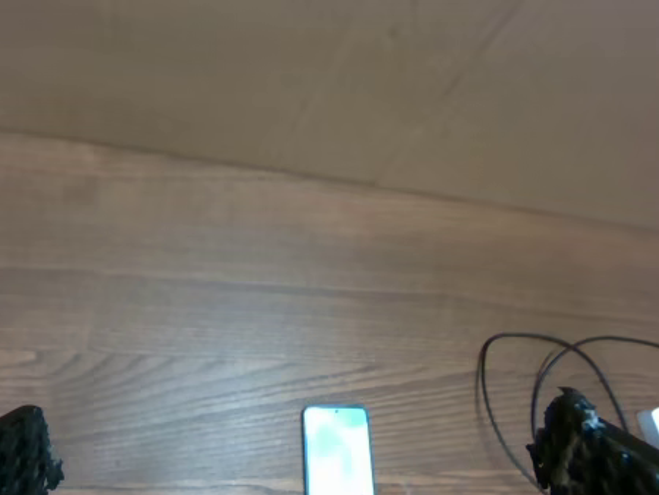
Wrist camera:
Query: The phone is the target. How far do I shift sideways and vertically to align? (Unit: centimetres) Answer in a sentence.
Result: 6 centimetres right and 32 centimetres down should do it.
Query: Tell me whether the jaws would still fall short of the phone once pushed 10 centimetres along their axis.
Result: yes
